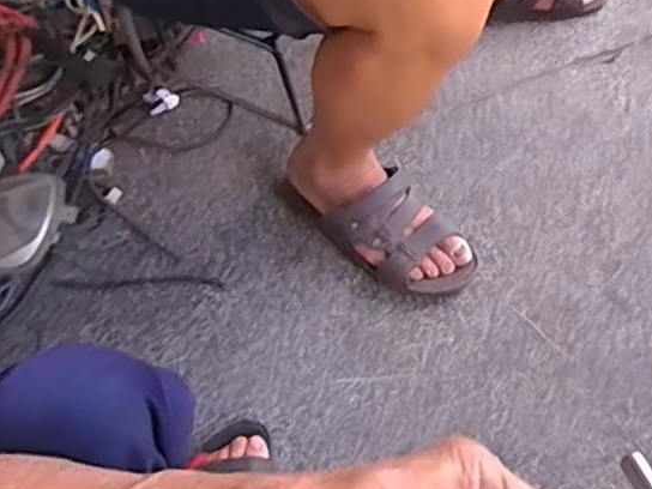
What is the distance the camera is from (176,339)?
939 millimetres

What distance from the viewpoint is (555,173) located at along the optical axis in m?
0.969

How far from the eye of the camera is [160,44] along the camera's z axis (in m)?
1.157

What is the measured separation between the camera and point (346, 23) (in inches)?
24.31

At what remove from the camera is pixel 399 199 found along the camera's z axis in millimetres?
910

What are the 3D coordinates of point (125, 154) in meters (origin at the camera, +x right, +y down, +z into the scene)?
(-0.289, -0.131, 1.095)

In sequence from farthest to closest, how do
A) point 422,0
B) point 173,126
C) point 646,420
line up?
point 173,126, point 646,420, point 422,0

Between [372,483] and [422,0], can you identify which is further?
[422,0]

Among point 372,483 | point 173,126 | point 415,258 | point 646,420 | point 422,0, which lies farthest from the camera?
point 173,126

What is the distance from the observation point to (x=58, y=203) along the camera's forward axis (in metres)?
0.987

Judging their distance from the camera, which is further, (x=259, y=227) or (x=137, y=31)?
(x=137, y=31)

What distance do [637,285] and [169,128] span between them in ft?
2.253

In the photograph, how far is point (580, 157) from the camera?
975mm

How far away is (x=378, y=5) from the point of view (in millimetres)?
584

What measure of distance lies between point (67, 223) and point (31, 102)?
18.7cm

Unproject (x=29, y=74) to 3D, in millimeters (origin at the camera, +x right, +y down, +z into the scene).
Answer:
(-418, -241, 1075)

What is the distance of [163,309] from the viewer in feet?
3.155

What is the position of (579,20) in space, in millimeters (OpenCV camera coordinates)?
(381, -336, 1088)

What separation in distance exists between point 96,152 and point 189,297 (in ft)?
0.920

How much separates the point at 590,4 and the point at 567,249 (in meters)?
0.419

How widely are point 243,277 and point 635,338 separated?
47.9 centimetres

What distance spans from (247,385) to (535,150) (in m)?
0.484

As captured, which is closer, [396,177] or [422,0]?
[422,0]
